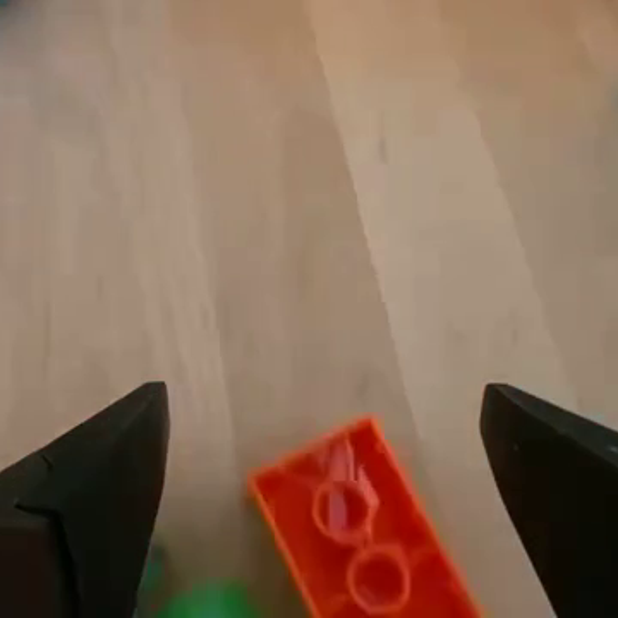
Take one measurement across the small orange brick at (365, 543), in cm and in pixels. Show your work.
True span ≈ 3.0 cm
Endpoints: (295, 579), (424, 515)
Span in pixels = √((424 − 295)² + (579 − 515)²) = 144 px
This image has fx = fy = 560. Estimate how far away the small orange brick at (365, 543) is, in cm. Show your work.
Depth = focal length × true span ÷ span in pixels = 560 × 3.0 ÷ 144 = 11.7 cm
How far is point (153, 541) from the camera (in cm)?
13.4
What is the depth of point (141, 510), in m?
0.090
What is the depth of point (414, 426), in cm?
14.6
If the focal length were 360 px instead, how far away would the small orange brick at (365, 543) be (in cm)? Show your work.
Depth = focal length × true span ÷ span in pixels = 360 × 3.0 ÷ 144 = 7.5 cm
